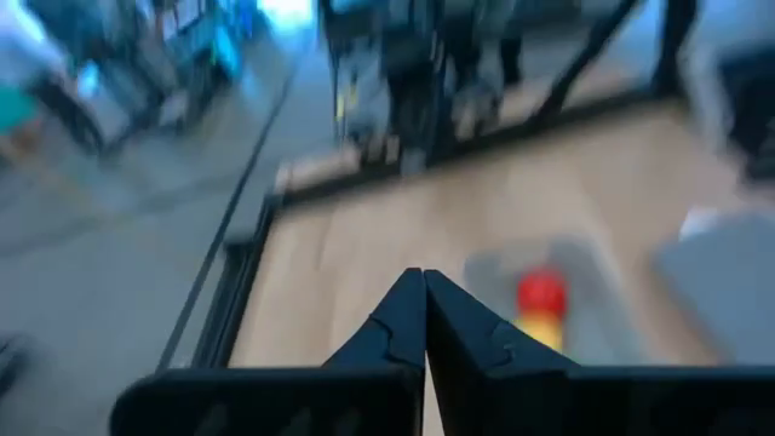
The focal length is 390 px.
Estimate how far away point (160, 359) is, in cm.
182.1
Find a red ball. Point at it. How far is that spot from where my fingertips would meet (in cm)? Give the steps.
Where the fingertips would meet: pixel (427, 290), depth ≈ 11.0 cm
Red ball: pixel (541, 286), depth ≈ 41.9 cm
Forward = object depth − fingertip depth = 41.9 − 11.0 = 30.9 cm
Right of the fingertips ≈ 15.2 cm
Down from the fingertips ≈ 5.0 cm
Distance = √(forward² + right² + down²) = √(30.9² + 15.2² + 5.0²) = 34.8 cm
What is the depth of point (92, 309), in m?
2.313
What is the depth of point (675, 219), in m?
0.472
